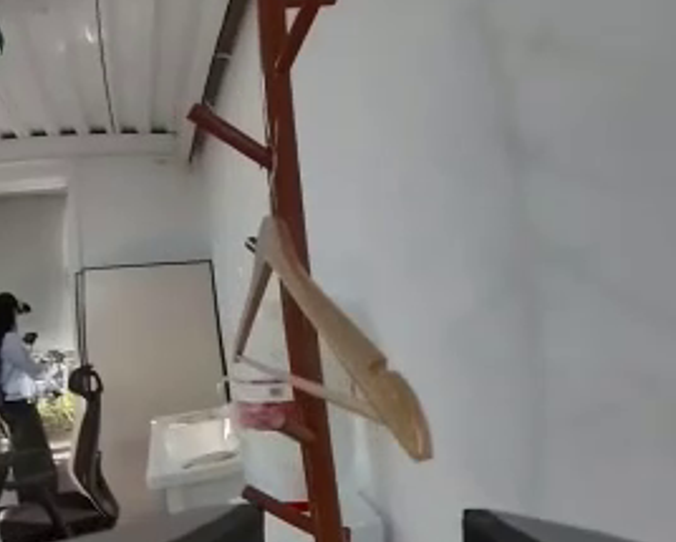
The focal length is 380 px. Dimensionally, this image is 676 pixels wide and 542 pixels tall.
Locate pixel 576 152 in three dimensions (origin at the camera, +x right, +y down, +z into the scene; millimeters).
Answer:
(235, -123, 338)

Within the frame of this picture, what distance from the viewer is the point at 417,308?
1.917 feet

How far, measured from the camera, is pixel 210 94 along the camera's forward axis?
93.31 inches

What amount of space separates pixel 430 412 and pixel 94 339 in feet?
7.81

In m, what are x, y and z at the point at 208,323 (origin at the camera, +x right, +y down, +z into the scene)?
(-0.878, 0.347, 2.493)

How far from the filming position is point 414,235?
23.01 inches

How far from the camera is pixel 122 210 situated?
277.9 centimetres

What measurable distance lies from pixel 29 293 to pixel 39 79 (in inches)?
60.99

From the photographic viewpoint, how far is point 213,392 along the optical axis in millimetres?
2382

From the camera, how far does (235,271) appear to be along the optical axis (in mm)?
1971

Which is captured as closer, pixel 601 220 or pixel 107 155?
pixel 601 220

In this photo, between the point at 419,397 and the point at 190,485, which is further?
the point at 190,485

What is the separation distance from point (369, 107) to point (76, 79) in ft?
7.80

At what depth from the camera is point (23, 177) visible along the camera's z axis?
100.51 inches

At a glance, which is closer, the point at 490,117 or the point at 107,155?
the point at 490,117

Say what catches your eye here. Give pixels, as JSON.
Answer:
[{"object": "hanger", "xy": [346, 349]}]

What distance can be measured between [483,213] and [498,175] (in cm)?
5.1

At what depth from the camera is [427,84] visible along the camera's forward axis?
542 millimetres
